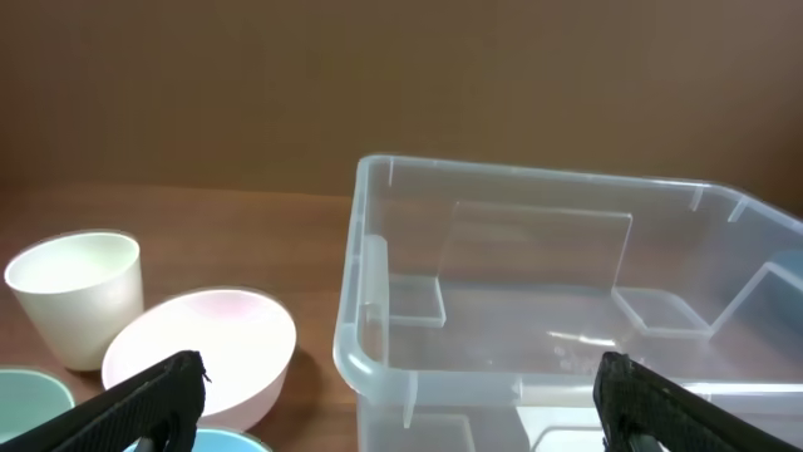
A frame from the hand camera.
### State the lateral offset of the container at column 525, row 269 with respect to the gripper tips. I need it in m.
Right by 0.134 meters

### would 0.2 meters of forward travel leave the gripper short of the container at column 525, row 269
Yes

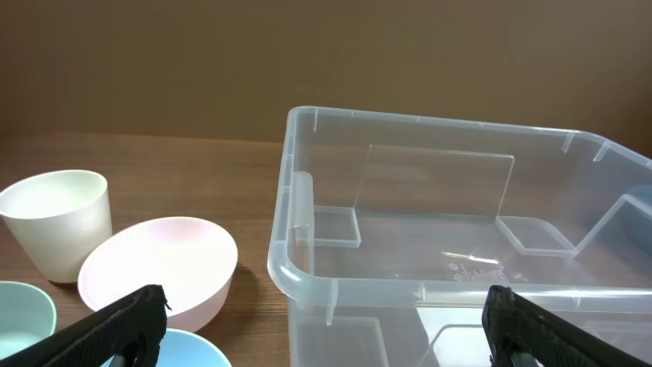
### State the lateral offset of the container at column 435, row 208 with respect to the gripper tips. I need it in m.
Right by 0.148 meters

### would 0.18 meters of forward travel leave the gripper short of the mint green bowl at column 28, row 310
No

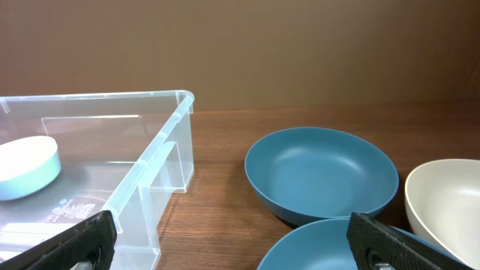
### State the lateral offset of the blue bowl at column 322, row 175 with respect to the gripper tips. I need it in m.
Right by 0.132 meters

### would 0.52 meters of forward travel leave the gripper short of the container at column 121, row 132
No

